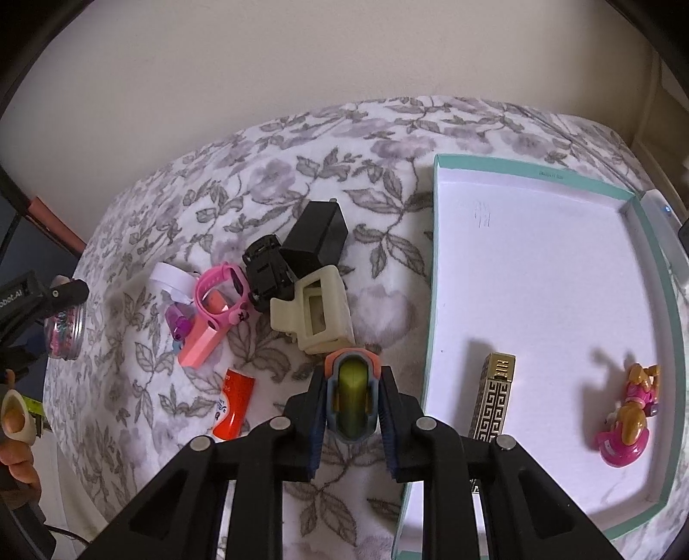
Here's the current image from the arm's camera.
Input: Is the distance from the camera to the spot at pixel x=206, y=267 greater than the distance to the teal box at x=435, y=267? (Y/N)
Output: Y
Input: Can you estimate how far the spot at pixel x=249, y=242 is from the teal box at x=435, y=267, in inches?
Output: 7.1
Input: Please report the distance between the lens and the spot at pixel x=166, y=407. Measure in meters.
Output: 0.193
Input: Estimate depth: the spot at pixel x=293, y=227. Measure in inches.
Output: 7.2
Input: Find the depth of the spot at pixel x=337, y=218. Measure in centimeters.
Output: 19.0
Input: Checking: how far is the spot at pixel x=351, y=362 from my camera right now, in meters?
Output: 0.106
